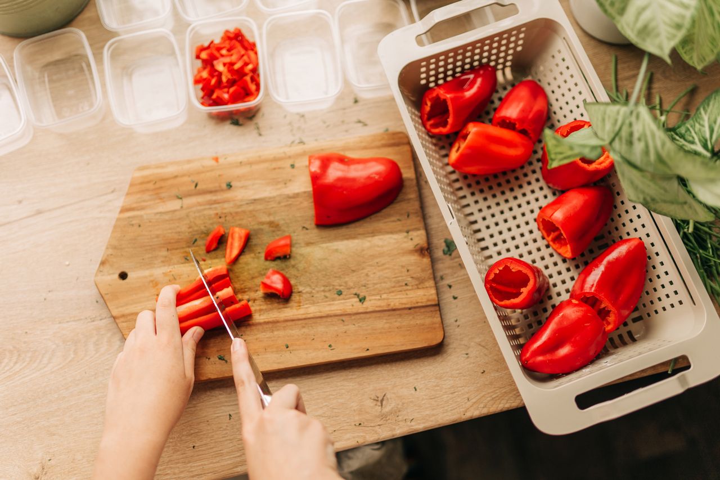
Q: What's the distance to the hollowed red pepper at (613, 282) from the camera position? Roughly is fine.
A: Roughly 63 cm.
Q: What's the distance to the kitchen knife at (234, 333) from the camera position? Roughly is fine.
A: Roughly 67 cm.
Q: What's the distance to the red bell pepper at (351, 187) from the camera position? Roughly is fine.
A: Roughly 69 cm.
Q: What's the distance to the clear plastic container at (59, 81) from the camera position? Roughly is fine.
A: Roughly 78 cm.
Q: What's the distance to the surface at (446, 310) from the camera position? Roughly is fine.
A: Roughly 70 cm.
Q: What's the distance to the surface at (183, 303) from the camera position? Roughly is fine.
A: Roughly 69 cm.
